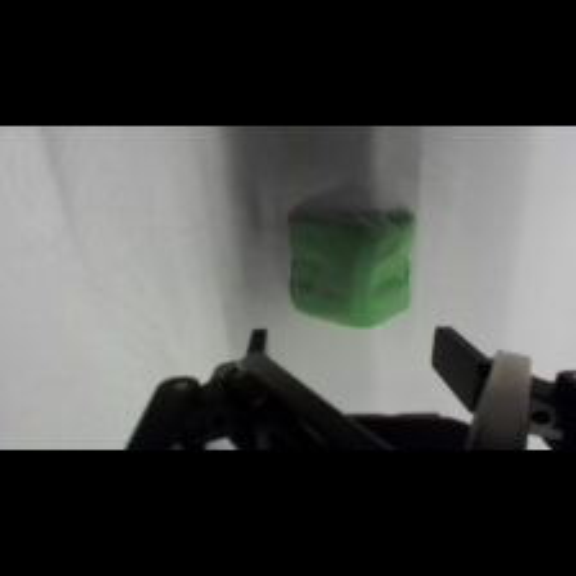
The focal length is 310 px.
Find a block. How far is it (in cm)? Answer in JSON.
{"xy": [351, 266], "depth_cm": 21.3}
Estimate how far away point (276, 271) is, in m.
0.252
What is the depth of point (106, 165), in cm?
22.2
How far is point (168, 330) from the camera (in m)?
0.263
